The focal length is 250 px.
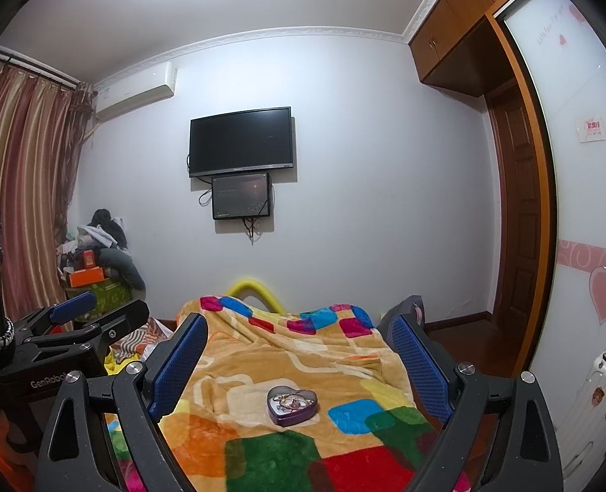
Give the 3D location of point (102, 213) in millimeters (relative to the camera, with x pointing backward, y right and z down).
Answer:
(-1521, -1656, -284)

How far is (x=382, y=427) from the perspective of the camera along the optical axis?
33.7cm

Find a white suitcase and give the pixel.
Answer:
(592,390)

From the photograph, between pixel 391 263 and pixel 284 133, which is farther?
pixel 391 263

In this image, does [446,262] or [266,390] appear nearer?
[266,390]

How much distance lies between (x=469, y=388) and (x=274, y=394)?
0.462 m

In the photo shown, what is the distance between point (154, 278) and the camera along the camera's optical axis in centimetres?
166.3

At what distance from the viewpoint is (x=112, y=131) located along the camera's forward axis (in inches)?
59.27

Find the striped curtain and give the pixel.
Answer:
[27,178]

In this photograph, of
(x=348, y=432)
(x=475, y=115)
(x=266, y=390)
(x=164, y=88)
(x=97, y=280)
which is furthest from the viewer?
(x=475, y=115)

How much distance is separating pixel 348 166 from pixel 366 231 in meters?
0.453

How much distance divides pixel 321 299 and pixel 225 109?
5.045 feet

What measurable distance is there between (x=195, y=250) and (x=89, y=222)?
1177 millimetres

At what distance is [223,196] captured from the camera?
1.528 meters

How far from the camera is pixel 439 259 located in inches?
66.06

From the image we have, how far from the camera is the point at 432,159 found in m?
1.583

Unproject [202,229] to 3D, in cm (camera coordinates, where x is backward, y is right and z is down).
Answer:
(-162.9, -70.2, -11.8)

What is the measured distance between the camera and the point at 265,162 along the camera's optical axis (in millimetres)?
1511

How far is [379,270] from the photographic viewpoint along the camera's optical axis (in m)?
1.677
